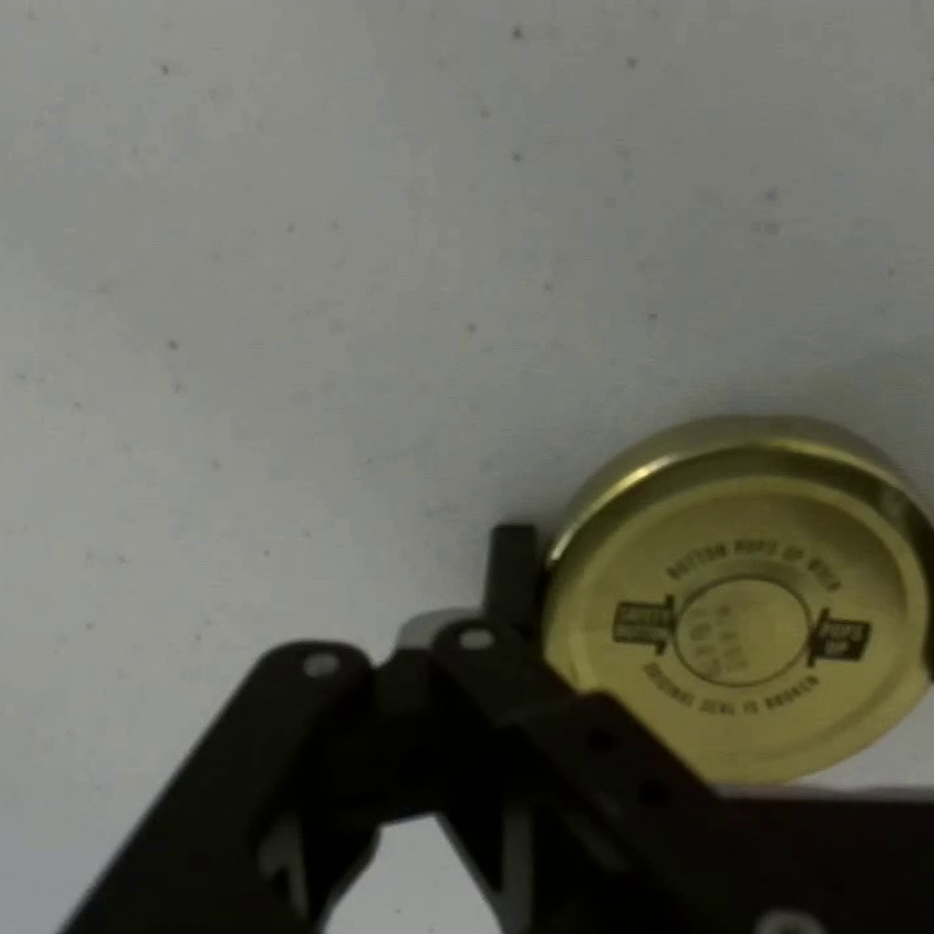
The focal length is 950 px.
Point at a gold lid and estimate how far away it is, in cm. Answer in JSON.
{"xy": [750, 559], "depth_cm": 14.4}
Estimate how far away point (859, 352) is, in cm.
15.0
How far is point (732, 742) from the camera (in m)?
0.159
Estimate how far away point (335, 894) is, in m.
0.110
